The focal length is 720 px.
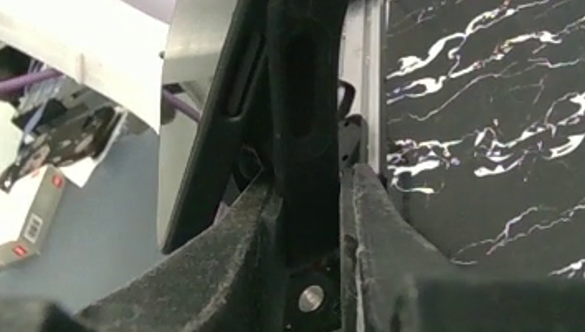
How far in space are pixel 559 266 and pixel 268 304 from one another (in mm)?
334

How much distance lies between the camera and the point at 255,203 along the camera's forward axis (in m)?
0.12

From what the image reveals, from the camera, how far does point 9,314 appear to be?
38 mm

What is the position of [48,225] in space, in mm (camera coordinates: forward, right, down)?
(832, -269, 64)

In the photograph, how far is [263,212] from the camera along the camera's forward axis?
0.12m

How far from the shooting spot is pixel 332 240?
0.431 feet

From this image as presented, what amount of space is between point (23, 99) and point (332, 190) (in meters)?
1.06

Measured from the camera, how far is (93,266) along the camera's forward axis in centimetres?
72.4

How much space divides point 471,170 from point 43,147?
62.4cm

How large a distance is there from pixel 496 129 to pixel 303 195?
407mm

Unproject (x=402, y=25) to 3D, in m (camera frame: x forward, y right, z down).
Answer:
(0.667, 0.105, -0.134)

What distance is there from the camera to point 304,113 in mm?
121

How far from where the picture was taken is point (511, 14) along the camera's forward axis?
57.8 centimetres

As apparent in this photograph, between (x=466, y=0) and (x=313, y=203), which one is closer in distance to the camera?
(x=313, y=203)

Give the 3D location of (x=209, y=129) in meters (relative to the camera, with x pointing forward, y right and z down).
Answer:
(0.132, -0.015, -0.007)

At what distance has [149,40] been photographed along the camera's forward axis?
46.0cm

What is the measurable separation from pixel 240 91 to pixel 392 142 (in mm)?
449

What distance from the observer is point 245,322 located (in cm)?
9.2

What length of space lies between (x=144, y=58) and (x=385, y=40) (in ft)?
0.93
